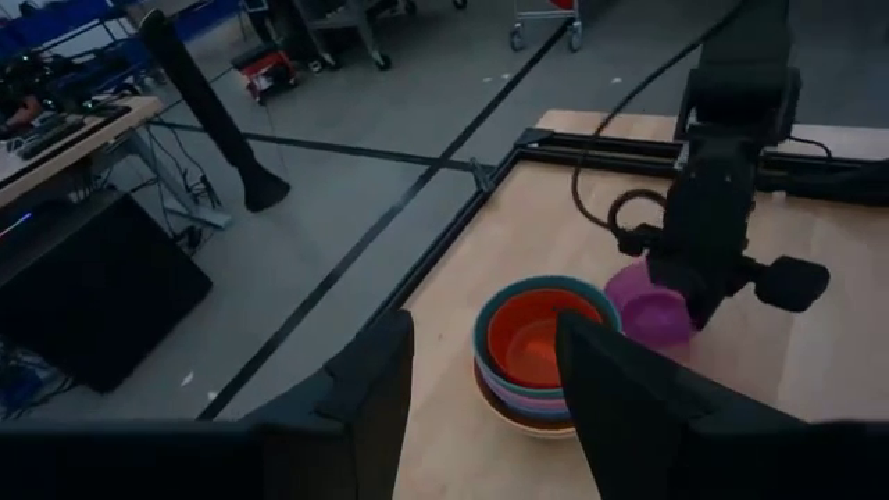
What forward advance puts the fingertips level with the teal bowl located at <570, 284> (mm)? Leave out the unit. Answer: 351
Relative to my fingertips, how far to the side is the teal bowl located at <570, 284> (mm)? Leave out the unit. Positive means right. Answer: 121
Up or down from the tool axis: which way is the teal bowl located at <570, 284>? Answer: down
